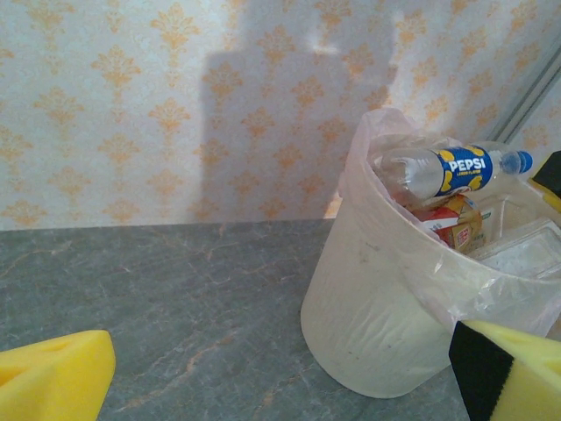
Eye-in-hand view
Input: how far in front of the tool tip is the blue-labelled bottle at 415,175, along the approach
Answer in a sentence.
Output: Depth-wise, along the approach, the blue-labelled bottle at 415,175 lies in front of the fingers by 26.7 cm.
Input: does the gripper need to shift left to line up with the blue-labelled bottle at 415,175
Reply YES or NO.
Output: NO.
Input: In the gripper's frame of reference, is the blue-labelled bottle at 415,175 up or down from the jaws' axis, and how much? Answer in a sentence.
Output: The TCP, moving up or down in the end effector's frame to center on the blue-labelled bottle at 415,175, needs to go 4.9 cm down.
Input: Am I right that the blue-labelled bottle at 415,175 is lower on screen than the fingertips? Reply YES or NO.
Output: NO.
